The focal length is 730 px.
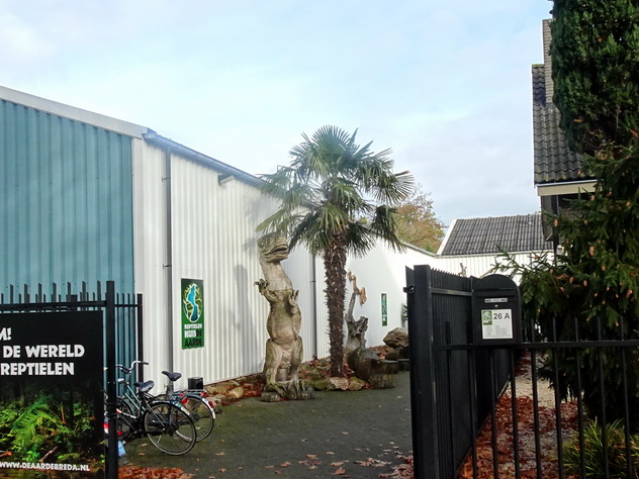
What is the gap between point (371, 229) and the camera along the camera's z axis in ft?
53.3

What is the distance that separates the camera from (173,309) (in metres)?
12.6

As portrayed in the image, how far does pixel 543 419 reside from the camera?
9.29 meters

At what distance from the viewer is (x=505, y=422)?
9804 millimetres

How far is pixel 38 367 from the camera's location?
20.3ft

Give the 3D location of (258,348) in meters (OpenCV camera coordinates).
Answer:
(-1.37, 2.45, 16.30)

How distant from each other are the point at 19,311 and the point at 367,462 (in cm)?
389

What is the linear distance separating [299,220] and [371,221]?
1794mm

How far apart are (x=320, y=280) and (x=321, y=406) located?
8125mm

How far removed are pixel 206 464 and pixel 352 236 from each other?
8474 mm

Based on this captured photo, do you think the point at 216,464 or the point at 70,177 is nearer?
the point at 216,464

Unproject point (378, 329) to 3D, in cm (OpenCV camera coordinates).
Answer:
(231, 354, 2830)

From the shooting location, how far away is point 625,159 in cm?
683

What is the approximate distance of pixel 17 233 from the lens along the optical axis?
41.5ft

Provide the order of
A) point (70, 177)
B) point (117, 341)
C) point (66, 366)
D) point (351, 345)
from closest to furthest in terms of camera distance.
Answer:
point (66, 366) < point (117, 341) < point (70, 177) < point (351, 345)

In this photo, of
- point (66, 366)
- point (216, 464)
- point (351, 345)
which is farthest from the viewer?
point (351, 345)

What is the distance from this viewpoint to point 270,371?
46.4 ft

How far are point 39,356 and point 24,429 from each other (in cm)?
65

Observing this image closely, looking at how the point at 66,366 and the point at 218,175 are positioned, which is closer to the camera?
the point at 66,366

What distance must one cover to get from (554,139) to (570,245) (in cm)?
832

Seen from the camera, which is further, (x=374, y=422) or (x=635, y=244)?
(x=374, y=422)

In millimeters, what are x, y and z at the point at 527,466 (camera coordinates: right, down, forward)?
(1954, 2136, 6759)

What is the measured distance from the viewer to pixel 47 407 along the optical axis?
6148mm
